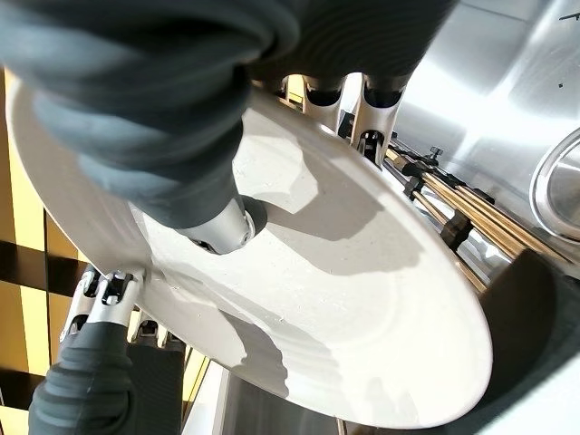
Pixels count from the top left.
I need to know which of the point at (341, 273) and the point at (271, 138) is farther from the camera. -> point at (341, 273)
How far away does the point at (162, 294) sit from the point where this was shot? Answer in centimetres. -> 24
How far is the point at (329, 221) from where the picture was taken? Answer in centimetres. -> 13
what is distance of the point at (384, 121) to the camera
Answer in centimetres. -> 12
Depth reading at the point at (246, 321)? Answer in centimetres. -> 23
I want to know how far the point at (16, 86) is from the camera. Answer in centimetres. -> 12
